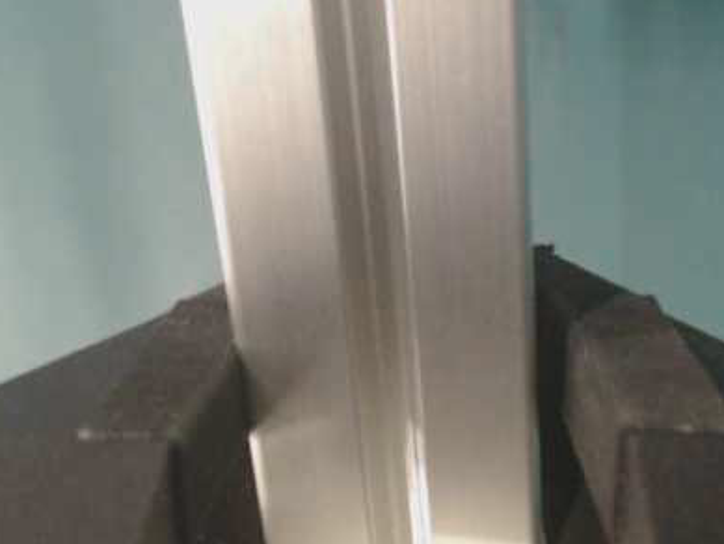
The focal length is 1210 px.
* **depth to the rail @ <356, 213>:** 0.12 m
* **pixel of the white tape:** Not in frame
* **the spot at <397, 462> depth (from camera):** 0.13 m
